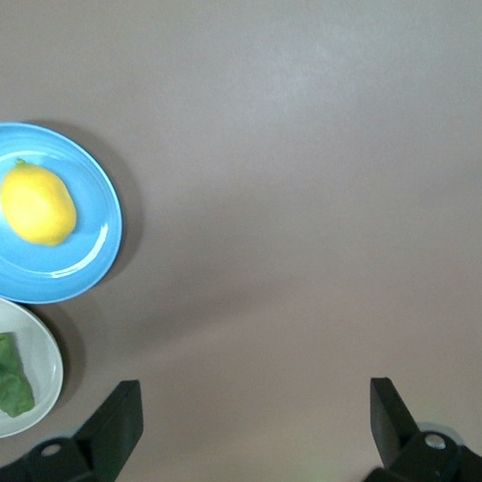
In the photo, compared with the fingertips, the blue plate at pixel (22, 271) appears higher.
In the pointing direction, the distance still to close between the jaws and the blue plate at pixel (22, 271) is 29 centimeters.
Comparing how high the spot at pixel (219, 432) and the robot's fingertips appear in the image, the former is lower.
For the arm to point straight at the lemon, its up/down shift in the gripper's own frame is 7 centimeters up.
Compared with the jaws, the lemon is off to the left.
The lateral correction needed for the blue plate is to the left.
